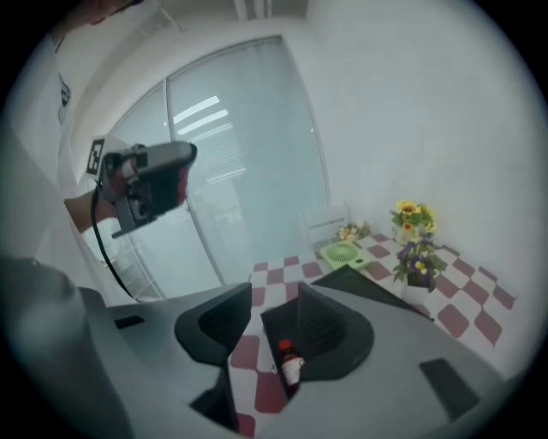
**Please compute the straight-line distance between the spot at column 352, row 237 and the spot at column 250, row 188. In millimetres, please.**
720mm

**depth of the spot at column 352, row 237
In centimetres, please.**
67.8cm

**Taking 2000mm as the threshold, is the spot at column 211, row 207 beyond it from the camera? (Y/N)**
N

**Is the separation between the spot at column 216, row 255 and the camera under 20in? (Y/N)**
N

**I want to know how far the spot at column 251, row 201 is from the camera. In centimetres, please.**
89.0cm

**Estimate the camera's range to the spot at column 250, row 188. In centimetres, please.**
86.9cm

